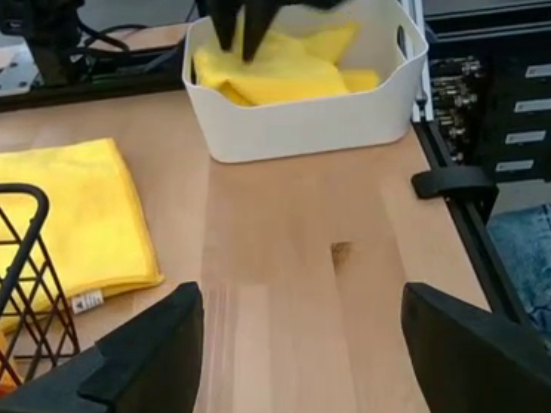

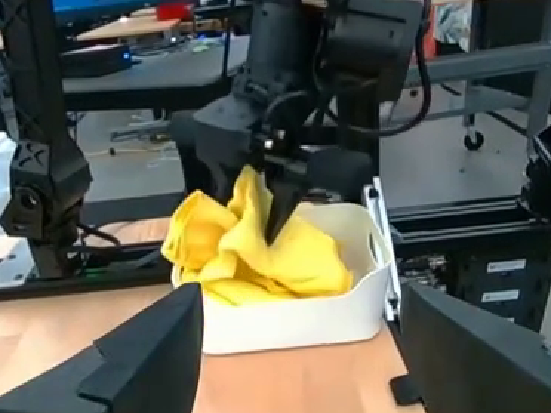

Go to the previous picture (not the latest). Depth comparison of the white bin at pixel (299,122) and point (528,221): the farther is point (528,221).
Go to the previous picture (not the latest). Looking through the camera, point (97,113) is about 20.8 inches away.
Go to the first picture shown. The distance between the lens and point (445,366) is 3.4 inches.
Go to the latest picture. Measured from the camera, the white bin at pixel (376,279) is 16.5 inches away.
